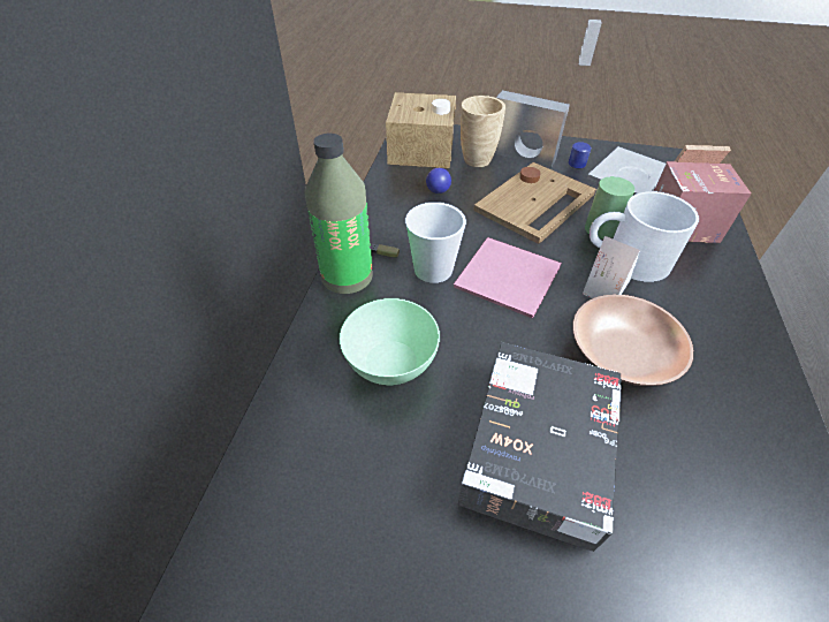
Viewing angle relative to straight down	42 degrees
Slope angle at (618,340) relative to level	0 degrees
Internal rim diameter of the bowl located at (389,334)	10.4 cm
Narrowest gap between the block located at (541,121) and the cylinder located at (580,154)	2.2 cm
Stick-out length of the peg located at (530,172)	1.1 cm
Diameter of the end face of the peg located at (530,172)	3.2 cm
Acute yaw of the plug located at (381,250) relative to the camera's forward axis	74 degrees
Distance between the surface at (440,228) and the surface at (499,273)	9.9 cm
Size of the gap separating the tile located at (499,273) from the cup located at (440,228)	1.3 cm
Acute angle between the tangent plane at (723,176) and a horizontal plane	0 degrees
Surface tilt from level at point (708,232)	90 degrees
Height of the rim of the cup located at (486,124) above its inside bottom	9.1 cm
